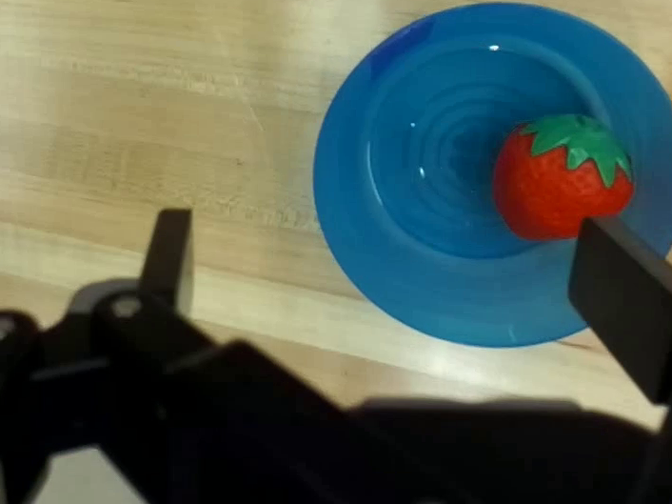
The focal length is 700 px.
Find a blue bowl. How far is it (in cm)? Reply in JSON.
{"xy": [488, 67], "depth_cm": 26.8}
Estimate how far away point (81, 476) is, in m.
0.362
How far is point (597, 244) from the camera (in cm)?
15.1
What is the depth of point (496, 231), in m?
0.283
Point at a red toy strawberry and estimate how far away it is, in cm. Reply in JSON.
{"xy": [564, 183], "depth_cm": 23.2}
